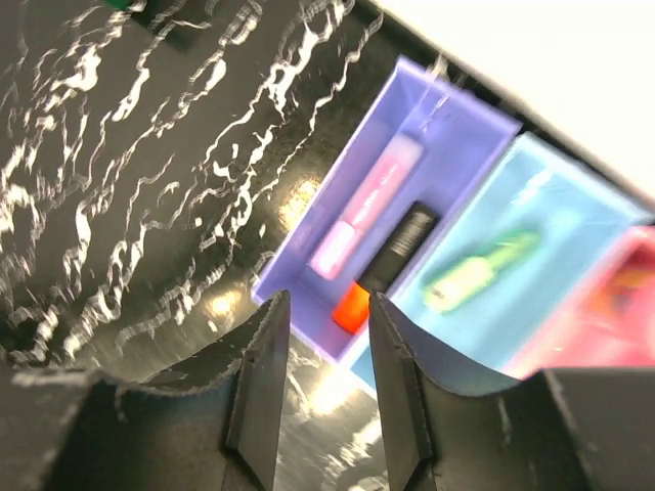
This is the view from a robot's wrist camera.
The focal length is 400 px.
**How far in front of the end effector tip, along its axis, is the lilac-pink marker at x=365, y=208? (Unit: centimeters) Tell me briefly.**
Close to 12.8 cm.

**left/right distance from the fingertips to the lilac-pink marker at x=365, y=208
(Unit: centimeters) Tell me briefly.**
2.7 cm to the right.

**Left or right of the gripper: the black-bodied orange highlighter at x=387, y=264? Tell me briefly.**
For the black-bodied orange highlighter at x=387, y=264, it's right.

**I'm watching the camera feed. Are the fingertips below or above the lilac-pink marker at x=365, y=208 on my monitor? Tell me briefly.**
In the picture, the fingertips are below the lilac-pink marker at x=365, y=208.

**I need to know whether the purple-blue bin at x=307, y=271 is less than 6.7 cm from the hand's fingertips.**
no

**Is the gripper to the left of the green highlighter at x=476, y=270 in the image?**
yes

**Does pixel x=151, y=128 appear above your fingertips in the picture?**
Yes.

